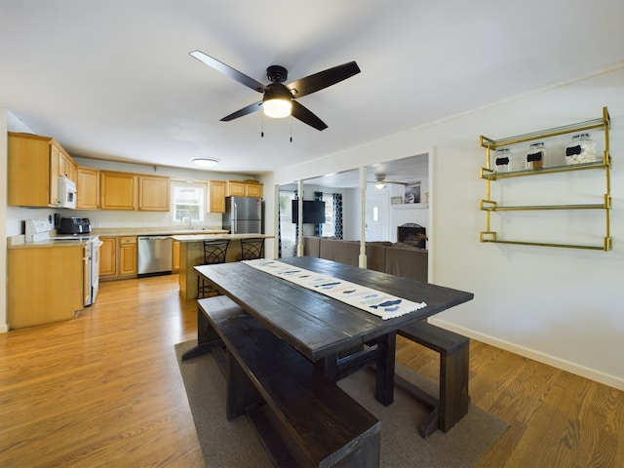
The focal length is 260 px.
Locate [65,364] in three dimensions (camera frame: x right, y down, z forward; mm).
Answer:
(-2056, 1087, 2178)

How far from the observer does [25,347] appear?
2.43 metres

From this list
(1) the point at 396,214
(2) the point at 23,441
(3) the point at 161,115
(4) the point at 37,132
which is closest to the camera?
(2) the point at 23,441

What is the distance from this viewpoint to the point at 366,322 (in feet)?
3.85

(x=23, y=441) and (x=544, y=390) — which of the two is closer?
(x=23, y=441)

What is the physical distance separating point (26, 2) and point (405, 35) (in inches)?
83.2

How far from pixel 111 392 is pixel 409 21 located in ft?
10.1

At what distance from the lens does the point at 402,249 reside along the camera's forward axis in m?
3.57

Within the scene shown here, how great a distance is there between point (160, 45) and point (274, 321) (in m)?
1.91

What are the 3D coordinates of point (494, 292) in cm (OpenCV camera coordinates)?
(179, 58, 255)

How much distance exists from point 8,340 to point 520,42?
4953 mm

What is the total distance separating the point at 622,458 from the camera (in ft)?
4.47

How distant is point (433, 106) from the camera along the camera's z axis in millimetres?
2600

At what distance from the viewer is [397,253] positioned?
11.9 feet

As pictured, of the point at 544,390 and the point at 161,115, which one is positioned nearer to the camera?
the point at 544,390

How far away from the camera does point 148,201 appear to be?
547 centimetres

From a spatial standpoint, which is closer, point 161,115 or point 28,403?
point 28,403

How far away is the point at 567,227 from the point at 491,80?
4.45 ft

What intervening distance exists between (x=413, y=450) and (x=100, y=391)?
82.6 inches

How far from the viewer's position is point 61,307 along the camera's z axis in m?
3.04

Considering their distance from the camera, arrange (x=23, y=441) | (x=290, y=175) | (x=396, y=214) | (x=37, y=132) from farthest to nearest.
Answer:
(x=396, y=214), (x=290, y=175), (x=37, y=132), (x=23, y=441)

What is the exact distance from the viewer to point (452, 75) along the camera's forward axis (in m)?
2.05

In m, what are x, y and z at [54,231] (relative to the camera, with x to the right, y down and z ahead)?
(-4.13, -0.04, 4.18)
